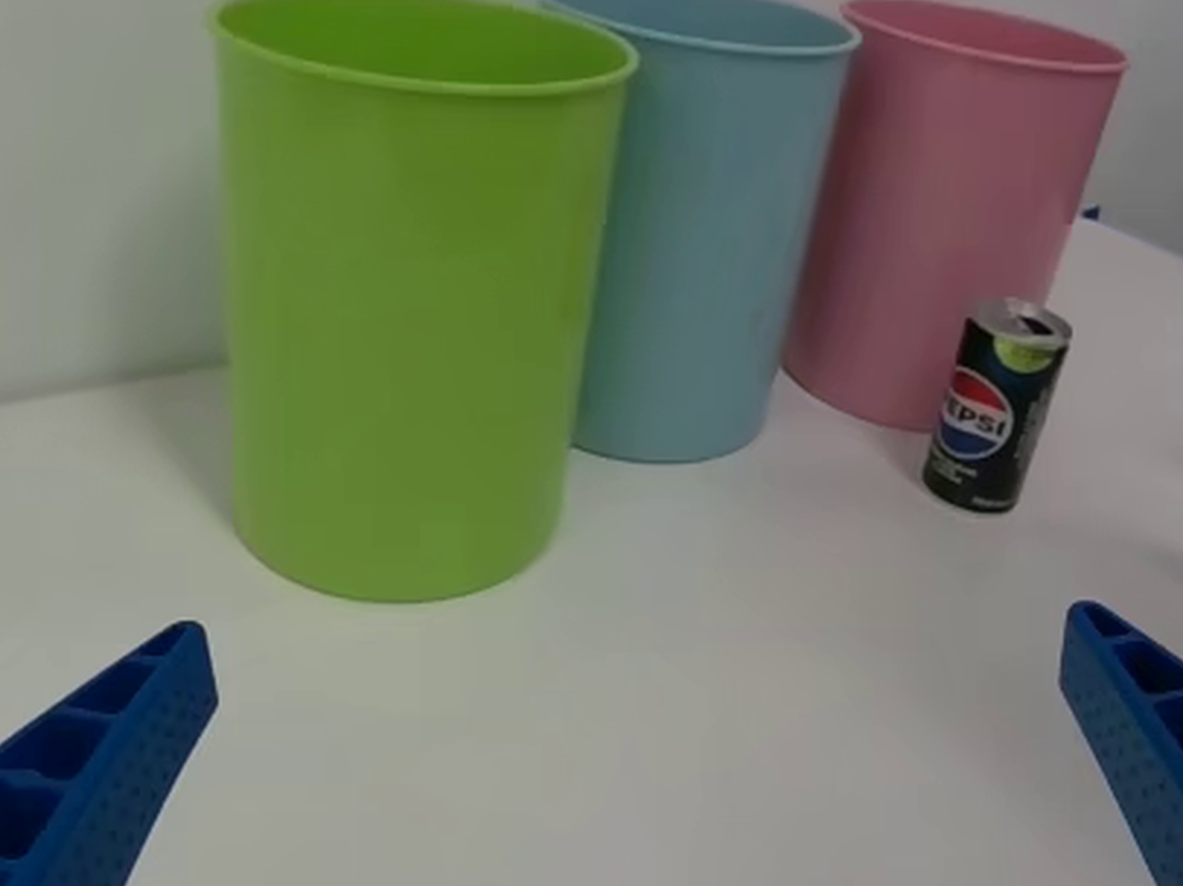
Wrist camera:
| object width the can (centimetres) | 4.7 |
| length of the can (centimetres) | 10.5 |
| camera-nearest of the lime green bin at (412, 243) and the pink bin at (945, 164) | lime green bin |
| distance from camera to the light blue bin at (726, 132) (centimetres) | 49.2 |
